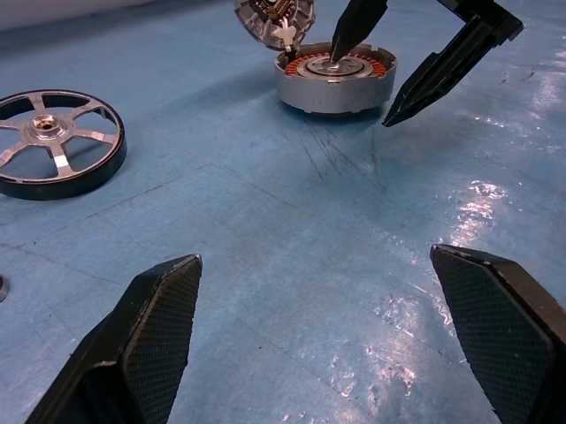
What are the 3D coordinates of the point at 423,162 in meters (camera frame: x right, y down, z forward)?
(0.088, -0.033, 0.219)

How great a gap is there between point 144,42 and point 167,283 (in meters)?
0.399

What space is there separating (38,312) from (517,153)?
281 mm

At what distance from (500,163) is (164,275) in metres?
0.217

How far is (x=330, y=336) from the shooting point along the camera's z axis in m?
0.135

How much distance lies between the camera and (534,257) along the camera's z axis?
164 mm

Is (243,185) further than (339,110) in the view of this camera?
No

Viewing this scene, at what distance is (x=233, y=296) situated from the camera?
0.151 meters

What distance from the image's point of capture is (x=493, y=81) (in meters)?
0.308

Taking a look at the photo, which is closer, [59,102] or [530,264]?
[530,264]

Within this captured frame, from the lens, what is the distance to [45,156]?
0.774 feet

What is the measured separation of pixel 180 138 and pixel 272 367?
0.586 feet

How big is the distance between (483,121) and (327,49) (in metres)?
0.141

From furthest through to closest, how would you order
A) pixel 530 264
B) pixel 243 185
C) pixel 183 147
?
pixel 183 147 → pixel 243 185 → pixel 530 264

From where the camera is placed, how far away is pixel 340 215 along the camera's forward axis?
0.612 feet

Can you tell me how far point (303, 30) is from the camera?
0.917ft

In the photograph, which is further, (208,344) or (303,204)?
(303,204)

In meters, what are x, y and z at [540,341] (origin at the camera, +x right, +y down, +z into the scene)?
(0.046, 0.023, 0.062)

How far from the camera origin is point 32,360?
0.132 m

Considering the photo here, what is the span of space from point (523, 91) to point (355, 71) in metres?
0.152

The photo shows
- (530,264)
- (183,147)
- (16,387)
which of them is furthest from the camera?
(183,147)

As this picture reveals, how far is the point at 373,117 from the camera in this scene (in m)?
0.264

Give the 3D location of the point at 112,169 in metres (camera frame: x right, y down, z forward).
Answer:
(-0.106, -0.028, 0.214)
